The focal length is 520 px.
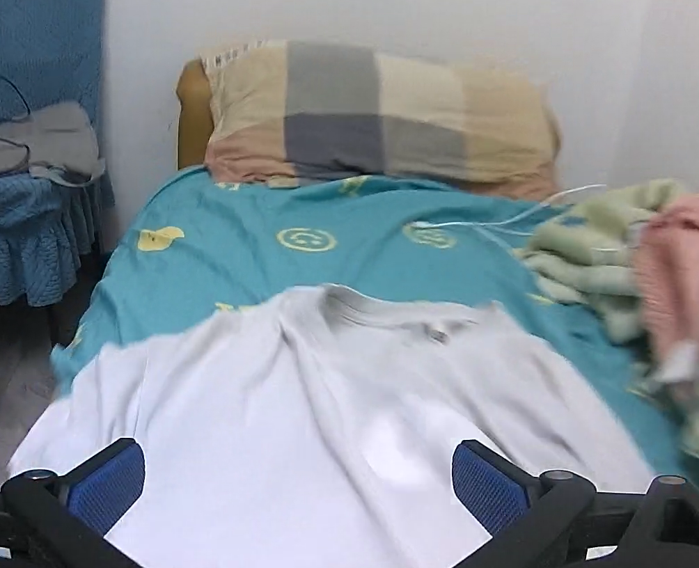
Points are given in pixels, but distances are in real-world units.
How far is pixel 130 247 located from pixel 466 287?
0.370 meters

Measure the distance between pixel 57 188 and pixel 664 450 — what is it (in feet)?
2.998

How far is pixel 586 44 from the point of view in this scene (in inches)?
42.82

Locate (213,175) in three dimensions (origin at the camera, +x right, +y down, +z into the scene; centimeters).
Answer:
(-20.0, -16.4, 74.8)

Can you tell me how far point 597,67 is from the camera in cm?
111.7

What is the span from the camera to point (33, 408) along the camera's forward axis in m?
0.794

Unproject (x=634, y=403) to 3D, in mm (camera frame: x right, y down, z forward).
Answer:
(293, 114, 462)

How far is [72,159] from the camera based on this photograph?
0.771 m

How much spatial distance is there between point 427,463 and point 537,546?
23.5cm

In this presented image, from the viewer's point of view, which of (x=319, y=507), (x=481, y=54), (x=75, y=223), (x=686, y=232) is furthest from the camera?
(x=481, y=54)

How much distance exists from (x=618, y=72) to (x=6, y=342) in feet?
5.177

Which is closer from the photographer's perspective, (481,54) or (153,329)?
(153,329)

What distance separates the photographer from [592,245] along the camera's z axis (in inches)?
25.64

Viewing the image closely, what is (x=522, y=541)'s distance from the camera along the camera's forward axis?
0.071 m

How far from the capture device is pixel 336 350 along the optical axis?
0.357 m

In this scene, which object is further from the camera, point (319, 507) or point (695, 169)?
point (695, 169)

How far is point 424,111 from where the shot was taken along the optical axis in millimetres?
878

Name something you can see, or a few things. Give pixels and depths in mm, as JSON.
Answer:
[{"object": "white T-shirt", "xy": [294, 422], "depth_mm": 313}, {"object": "checked pillow", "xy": [377, 120], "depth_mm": 850}, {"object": "teal bed sheet", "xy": [349, 246], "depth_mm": 601}]
